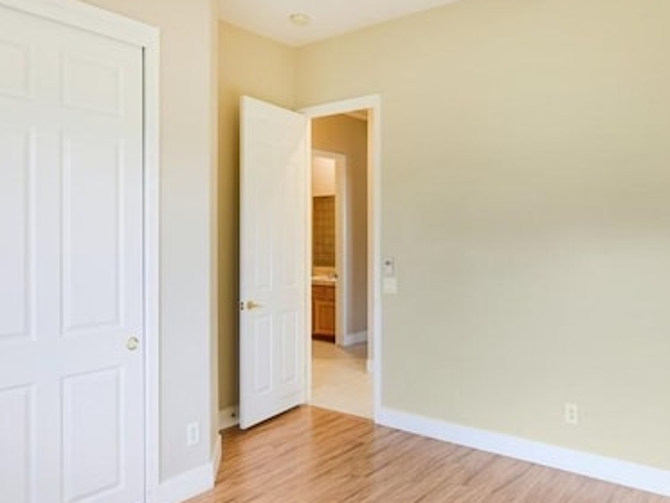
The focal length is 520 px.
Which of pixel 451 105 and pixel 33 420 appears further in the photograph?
pixel 451 105

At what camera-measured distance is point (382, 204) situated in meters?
3.74

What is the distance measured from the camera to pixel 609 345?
2.78 meters

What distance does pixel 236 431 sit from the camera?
3.72 meters

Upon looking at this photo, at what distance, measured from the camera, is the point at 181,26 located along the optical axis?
274 centimetres

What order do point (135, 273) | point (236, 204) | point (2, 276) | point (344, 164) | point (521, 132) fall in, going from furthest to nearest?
point (344, 164), point (236, 204), point (521, 132), point (135, 273), point (2, 276)

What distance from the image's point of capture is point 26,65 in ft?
7.22

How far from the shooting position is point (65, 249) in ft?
7.67

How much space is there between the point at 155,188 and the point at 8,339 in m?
0.90

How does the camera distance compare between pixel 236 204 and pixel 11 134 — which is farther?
pixel 236 204

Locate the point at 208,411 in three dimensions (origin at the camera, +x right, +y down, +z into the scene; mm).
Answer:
(-684, 877, 2902)

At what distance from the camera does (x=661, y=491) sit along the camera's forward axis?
2621mm

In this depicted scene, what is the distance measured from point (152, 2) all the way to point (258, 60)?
1454 millimetres

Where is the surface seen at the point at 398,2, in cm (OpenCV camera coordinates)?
(44, -165, 341)

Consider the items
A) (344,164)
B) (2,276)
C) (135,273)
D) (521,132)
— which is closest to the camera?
(2,276)

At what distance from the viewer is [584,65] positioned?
2.84 m

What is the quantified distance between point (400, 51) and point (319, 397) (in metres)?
2.85

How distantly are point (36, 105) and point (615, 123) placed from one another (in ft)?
9.26

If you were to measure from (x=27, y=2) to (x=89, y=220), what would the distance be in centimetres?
91

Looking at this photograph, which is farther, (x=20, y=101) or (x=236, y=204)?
(x=236, y=204)

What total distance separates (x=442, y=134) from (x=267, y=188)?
4.37 feet

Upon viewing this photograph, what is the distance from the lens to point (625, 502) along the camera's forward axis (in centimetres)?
258

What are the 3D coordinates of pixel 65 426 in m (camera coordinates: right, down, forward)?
(-1.16, 0.76, 2.36)
